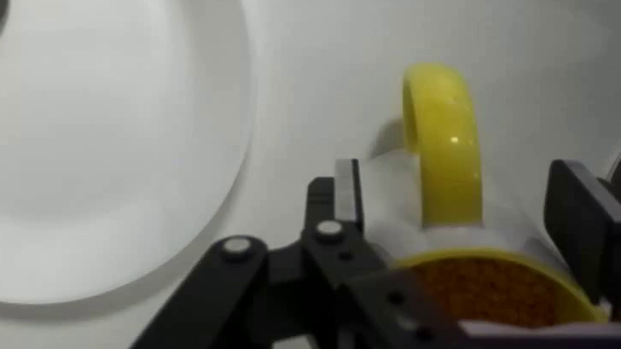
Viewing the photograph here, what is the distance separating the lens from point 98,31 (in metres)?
0.221

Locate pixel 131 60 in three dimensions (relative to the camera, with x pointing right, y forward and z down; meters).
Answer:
(-0.068, 0.223, -0.044)

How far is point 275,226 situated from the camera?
0.243 meters

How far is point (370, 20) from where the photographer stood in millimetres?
214

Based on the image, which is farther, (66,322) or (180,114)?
(66,322)

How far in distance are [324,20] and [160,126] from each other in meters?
0.076

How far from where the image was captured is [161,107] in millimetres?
227

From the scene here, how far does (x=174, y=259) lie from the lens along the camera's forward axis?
0.251 metres

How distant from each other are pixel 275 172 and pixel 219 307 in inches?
5.27

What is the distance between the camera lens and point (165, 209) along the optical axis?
0.233 meters

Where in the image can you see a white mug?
(388, 193)

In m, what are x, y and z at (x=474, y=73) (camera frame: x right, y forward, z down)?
(0.063, 0.217, -0.038)

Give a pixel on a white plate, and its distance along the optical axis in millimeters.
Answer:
[84, 150], 235 millimeters

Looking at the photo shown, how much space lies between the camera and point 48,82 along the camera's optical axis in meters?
0.228

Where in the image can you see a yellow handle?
(446,159)

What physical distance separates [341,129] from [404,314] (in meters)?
0.142

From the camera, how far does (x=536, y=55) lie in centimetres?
21.3

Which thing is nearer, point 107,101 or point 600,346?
point 600,346

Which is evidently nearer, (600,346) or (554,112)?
(600,346)

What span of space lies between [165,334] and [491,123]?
163 mm
